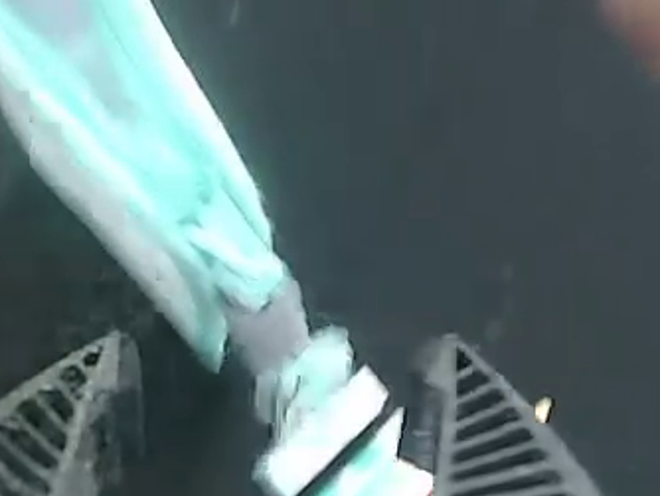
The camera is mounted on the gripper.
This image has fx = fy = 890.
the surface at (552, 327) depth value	45 cm
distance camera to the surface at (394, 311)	42 cm
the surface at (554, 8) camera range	53 cm
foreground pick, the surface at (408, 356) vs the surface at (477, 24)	the surface at (408, 356)
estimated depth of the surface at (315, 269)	41 cm
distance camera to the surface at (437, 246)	44 cm
